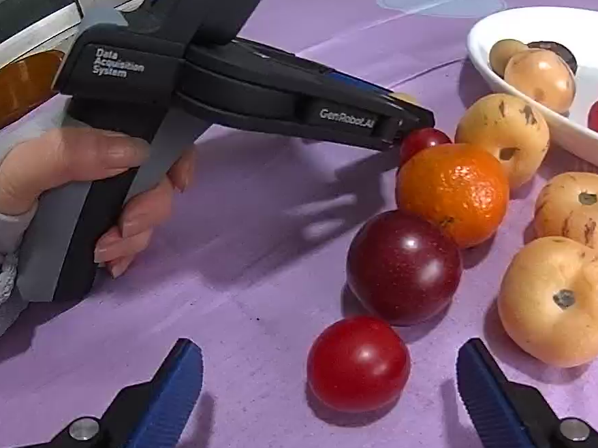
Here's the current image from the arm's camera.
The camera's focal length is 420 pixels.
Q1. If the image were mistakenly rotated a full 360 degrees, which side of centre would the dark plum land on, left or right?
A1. Right.

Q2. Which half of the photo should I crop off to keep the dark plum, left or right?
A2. Left.

